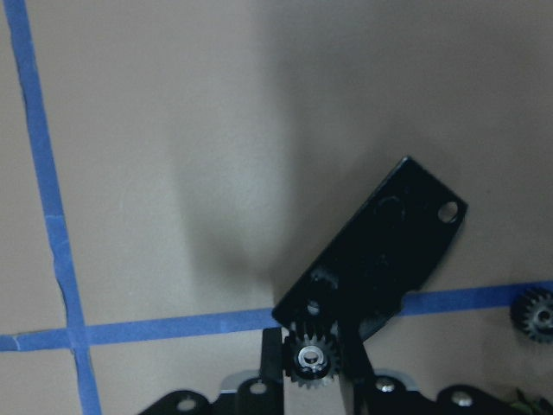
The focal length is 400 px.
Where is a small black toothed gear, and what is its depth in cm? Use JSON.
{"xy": [532, 306], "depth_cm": 17.0}
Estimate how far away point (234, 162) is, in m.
0.178
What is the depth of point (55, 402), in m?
0.199
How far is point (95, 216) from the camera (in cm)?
18.6
